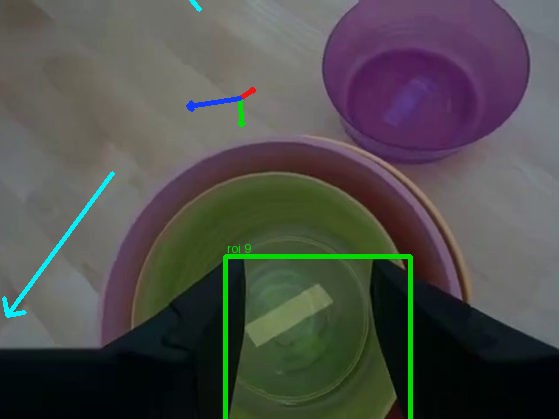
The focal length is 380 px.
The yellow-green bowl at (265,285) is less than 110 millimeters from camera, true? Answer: Nope.
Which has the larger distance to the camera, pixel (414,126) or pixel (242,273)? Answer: In terms of distance to the camera, between pixel (414,126) and pixel (242,273) the larger belongs to pixel (414,126).
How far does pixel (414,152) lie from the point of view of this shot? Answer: Pixel (414,152) has a depth from the camera of 232 millimeters.
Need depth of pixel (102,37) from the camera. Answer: Relative to the camera, pixel (102,37) sits at a depth of 332 millimeters.
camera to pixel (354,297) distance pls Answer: The depth of pixel (354,297) is 177 millimeters.
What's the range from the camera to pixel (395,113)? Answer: The image puts pixel (395,113) at a depth of 273 millimeters.
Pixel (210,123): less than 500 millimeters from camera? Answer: Yep.
